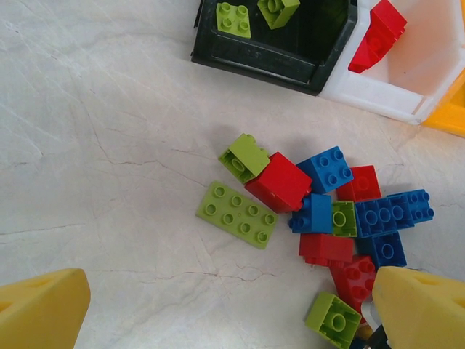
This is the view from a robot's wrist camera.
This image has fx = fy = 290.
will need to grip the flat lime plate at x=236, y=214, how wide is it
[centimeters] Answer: 3.2 cm or so.
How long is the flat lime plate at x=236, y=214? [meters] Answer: It's about 0.063 m long.
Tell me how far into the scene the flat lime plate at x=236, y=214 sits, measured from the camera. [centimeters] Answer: 23.2 cm from the camera.
